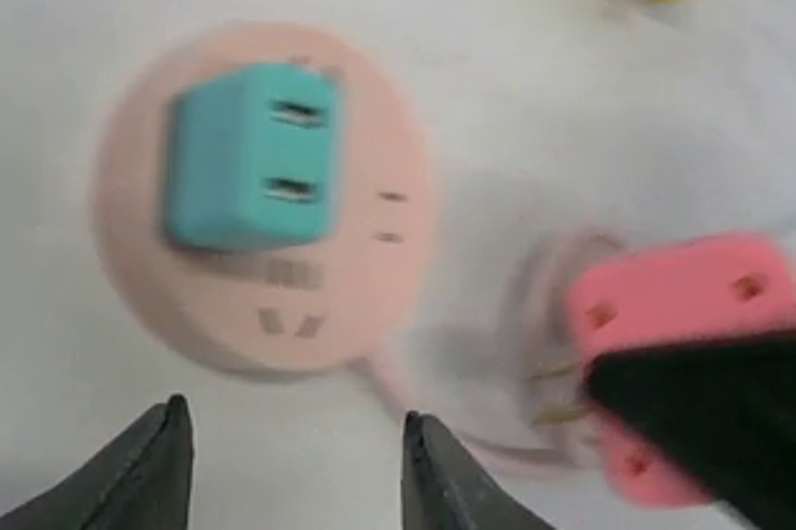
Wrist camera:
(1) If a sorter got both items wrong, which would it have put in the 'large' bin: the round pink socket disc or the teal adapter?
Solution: the teal adapter
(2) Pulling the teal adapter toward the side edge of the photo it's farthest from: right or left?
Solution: right
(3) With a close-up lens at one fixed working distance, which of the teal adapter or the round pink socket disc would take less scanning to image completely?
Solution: the teal adapter
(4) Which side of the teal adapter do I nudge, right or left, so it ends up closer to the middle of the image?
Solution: left
